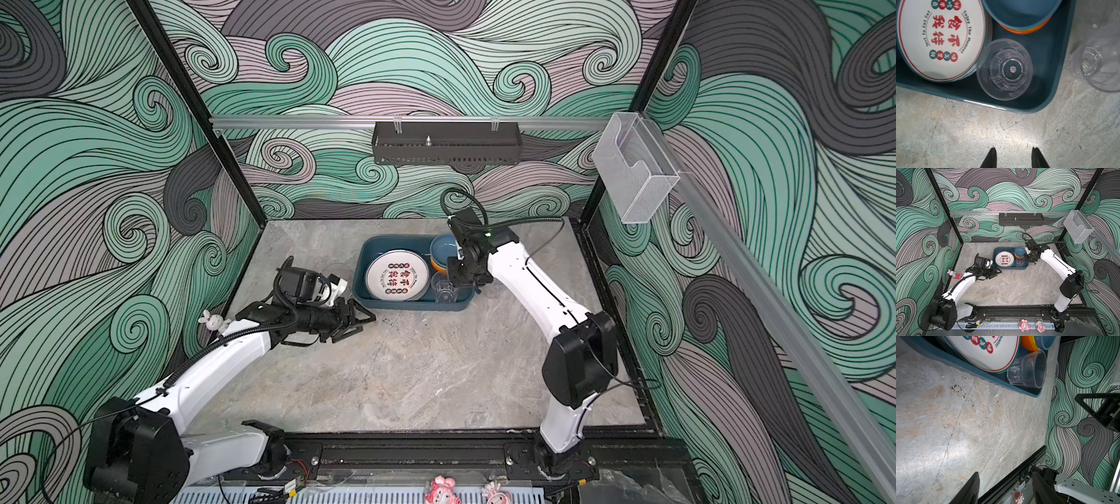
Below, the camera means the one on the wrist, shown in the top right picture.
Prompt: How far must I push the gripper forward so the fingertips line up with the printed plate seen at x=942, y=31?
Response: 20.8 cm

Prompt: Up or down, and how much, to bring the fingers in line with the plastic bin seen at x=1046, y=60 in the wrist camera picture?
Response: 2.1 cm up

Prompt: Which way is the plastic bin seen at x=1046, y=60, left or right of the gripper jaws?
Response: right

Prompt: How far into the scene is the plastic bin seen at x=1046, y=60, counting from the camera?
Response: 24.5 cm

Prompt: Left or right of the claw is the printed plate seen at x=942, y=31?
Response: left

